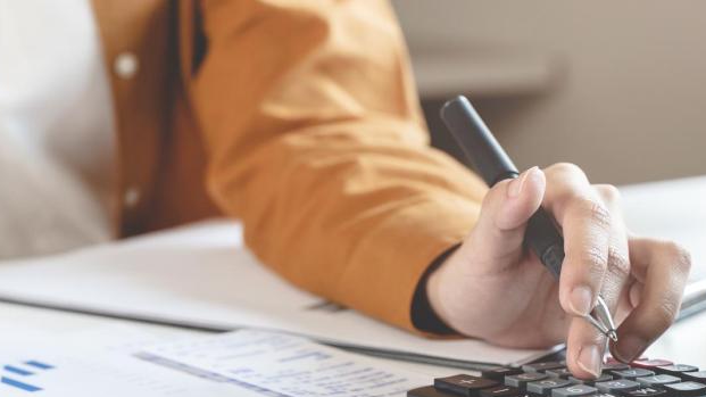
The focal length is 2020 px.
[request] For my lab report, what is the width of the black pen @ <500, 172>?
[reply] 1.3 centimeters
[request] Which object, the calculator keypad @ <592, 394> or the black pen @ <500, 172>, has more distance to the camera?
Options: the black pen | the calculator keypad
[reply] the black pen
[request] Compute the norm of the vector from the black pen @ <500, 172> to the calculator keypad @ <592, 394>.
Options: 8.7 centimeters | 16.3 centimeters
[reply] 16.3 centimeters
